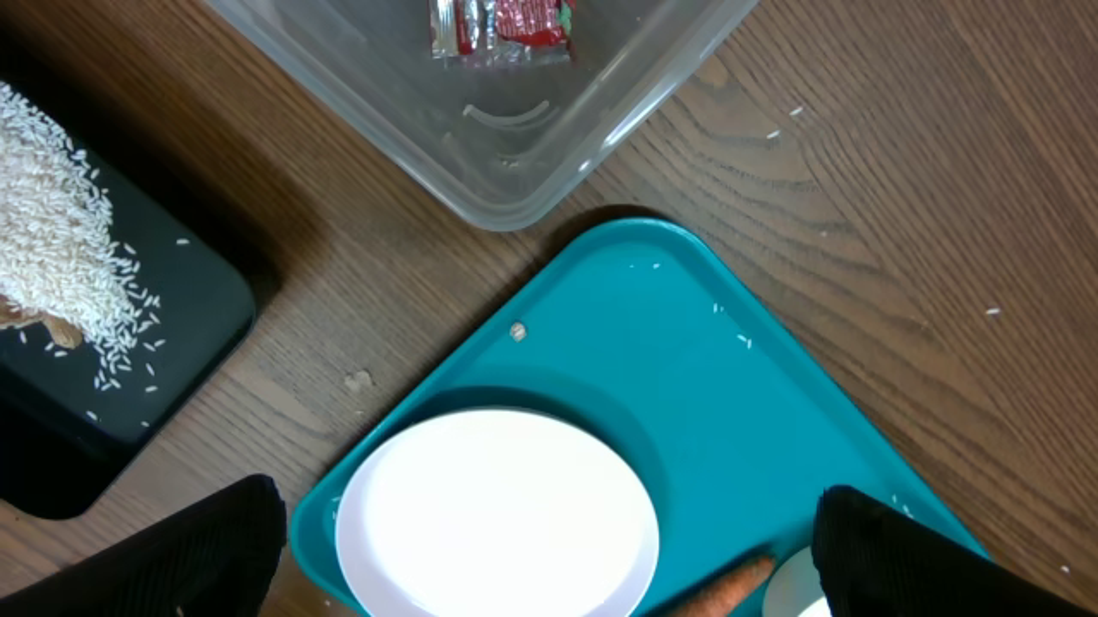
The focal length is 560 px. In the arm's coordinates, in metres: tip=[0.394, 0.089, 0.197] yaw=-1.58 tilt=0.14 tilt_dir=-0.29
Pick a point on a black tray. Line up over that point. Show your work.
Black tray: pixel (66, 451)
Where the gripper would land: (533, 252)
Gap right in the picture ≈ -0.267 m
Gap up in the picture ≈ -0.117 m
Picture right, in the arm's axes = (cos(yaw), sin(yaw)) = (cos(-1.58), sin(-1.58)) = (-0.009, -1.000)
Picture up, in the arm's axes = (-sin(yaw), cos(yaw)) = (1.000, -0.009)
Move = gap right × picture right + gap up × picture up = -0.267 × (-0.009, -1.000) + (-0.117) × (1.000, -0.009) = (-0.115, 0.268) m
Target = tip + move = (0.394, 0.089) + (-0.115, 0.268) = (0.279, 0.357) m
Distance to move = √((-0.115)² + 0.268²) = 0.292 m
Lined up already (within 0.02 m)? 0.292 ≥ 0.02, so no
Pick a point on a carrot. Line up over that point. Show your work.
Carrot: pixel (726, 592)
Where the gripper would land: (533, 252)
Gap right in the picture ≈ 0.120 m
Gap up in the picture ≈ -0.210 m
Picture right, in the arm's axes = (cos(yaw), sin(yaw)) = (cos(-1.58), sin(-1.58)) = (-0.009, -1.000)
Picture up, in the arm's axes = (-sin(yaw), cos(yaw)) = (1.000, -0.009)
Move = gap right × picture right + gap up × picture up = 0.120 × (-0.009, -1.000) + (-0.210) × (1.000, -0.009) = (-0.211, -0.118) m
Target = tip + move = (0.394, 0.089) + (-0.211, -0.118) = (0.183, -0.029) m
Distance to move = √((-0.211)² + (-0.118)²) = 0.242 m
Lined up already (within 0.02 m)? 0.242 ≥ 0.02, so no
